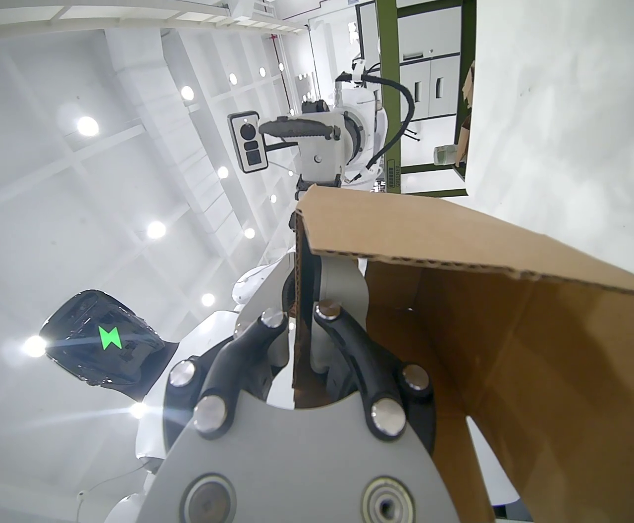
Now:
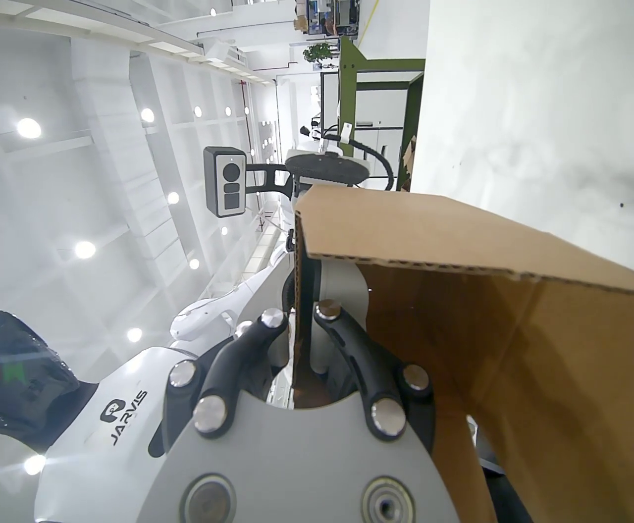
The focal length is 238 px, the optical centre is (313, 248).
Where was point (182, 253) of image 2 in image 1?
[237, 224]
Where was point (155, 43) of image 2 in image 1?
[182, 15]
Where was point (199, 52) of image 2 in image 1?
[225, 14]
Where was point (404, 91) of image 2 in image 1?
[457, 8]
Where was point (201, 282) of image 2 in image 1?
[258, 250]
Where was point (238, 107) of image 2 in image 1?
[272, 64]
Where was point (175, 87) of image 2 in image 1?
[208, 58]
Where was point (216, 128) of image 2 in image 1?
[253, 93]
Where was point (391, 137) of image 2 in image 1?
[447, 67]
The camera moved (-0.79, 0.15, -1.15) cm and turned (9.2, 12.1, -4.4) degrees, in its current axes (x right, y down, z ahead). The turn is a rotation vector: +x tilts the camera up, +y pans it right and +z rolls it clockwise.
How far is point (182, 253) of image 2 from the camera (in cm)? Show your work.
Same point in image 1: (237, 224)
Lens distortion: small
Without the rotation = (237, 224) rotated by (-9.2, -12.1, 4.4) degrees = (178, 254)
Disparity in x = 178 − 182 = -4 px, too small to triangulate
Depth ≈ 430.9 cm
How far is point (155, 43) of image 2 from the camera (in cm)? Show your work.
Same point in image 1: (182, 15)
Lens distortion: too large to triangulate
Depth ≈ 332.9 cm
